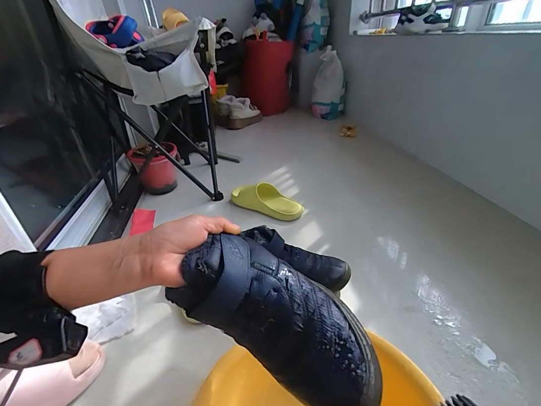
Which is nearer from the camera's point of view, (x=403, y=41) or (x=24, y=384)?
(x=24, y=384)

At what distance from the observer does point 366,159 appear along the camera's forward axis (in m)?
1.32

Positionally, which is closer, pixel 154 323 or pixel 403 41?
pixel 154 323

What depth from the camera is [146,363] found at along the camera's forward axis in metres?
0.50

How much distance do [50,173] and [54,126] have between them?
0.621 ft

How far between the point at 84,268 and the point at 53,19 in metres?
0.78

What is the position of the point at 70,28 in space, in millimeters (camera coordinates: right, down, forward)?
(-478, -416, 672)

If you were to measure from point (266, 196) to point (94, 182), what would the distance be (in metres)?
0.58

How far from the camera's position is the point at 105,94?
32.36 inches

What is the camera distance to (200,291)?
28.0 cm

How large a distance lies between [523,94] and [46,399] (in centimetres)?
161.2

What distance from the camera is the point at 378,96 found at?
5.438ft

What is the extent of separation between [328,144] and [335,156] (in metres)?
0.15

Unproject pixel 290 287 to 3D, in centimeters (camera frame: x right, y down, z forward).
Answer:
(2.1, 9.1, 30.1)

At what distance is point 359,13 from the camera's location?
160.1 cm

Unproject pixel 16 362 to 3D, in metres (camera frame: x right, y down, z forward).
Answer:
(-0.219, 0.138, 0.243)

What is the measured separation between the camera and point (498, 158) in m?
1.32

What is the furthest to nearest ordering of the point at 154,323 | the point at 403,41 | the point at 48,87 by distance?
the point at 403,41 → the point at 48,87 → the point at 154,323

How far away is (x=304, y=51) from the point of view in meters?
2.02

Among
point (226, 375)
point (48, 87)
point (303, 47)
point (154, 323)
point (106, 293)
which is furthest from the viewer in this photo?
point (303, 47)

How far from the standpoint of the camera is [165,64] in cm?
68.2

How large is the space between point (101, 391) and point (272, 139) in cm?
151.8

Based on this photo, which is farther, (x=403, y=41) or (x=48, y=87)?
(x=403, y=41)
